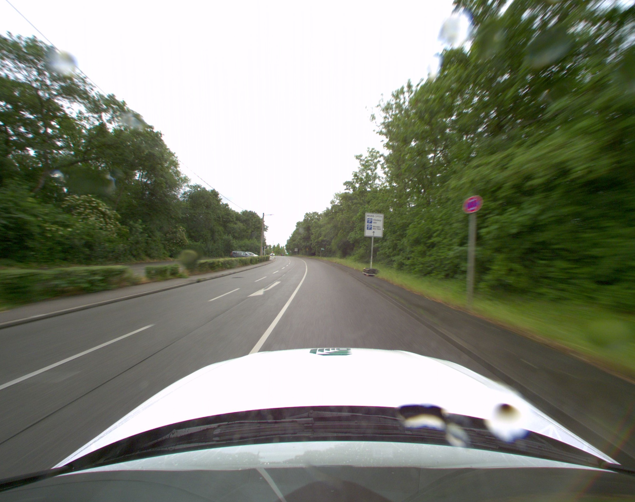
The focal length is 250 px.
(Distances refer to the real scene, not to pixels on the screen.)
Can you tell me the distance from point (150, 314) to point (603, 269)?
36.2ft

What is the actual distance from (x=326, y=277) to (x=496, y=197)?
1030 cm

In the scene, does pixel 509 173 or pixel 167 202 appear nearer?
pixel 509 173

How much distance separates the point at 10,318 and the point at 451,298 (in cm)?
1095

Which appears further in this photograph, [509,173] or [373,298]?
[373,298]

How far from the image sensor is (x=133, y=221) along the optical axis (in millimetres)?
33765

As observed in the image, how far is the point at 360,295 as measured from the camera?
29.8ft

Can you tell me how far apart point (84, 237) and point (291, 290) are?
73.9 feet

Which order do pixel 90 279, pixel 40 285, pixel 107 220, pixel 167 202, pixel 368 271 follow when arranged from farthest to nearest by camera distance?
1. pixel 167 202
2. pixel 107 220
3. pixel 368 271
4. pixel 90 279
5. pixel 40 285

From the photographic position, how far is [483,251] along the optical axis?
27.8 ft

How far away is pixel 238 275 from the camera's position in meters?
18.8

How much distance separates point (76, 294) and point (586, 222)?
16144 millimetres

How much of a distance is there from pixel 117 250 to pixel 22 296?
22.8 m

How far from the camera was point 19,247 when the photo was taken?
1885 centimetres

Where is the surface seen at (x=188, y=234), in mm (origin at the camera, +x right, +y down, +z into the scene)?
(-25232, -3103, 50579)

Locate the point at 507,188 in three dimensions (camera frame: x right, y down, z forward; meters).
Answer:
(6.55, -2.11, 8.41)

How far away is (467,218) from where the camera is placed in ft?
28.0

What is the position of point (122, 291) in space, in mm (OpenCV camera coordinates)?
(-7644, 1567, 10207)

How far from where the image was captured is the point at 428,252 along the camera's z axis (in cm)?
1433

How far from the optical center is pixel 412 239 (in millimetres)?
15410

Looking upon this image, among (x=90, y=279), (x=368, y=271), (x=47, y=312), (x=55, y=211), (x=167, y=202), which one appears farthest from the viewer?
(x=167, y=202)

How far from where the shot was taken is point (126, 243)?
27884mm

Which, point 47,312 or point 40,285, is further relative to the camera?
point 40,285
